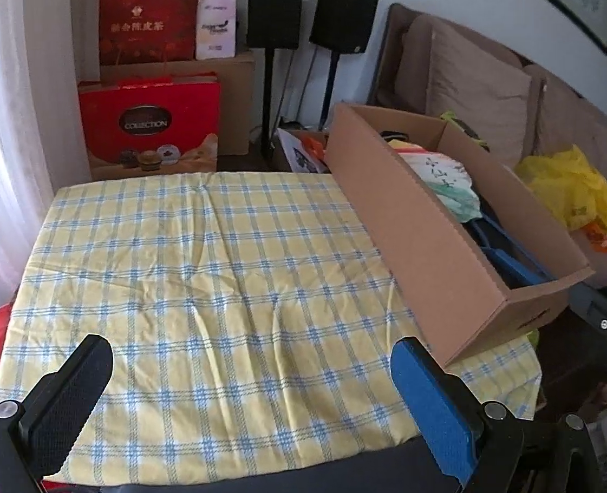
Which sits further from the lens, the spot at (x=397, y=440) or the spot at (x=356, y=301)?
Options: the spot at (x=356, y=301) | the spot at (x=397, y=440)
the spot at (x=356, y=301)
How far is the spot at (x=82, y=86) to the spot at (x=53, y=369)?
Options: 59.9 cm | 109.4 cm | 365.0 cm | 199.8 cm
59.9 cm
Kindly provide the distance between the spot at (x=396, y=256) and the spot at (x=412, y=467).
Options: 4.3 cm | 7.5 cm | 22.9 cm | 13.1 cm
22.9 cm
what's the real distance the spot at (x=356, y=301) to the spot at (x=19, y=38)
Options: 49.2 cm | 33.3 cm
49.2 cm
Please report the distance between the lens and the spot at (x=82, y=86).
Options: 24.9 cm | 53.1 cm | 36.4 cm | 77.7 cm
53.1 cm
